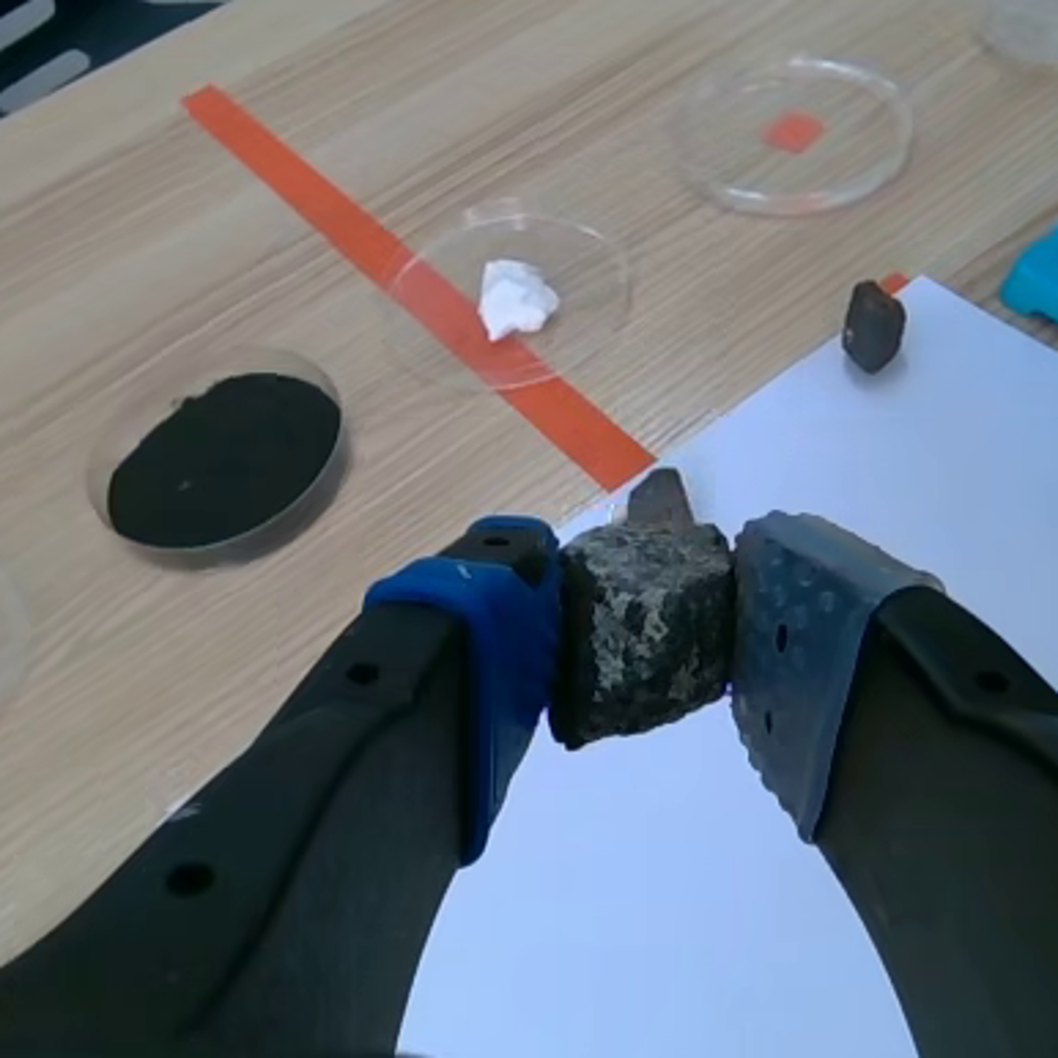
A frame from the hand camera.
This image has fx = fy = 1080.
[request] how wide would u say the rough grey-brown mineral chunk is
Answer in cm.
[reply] 2.3 centimetres
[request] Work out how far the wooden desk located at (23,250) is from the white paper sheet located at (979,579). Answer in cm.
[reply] 40.5 centimetres
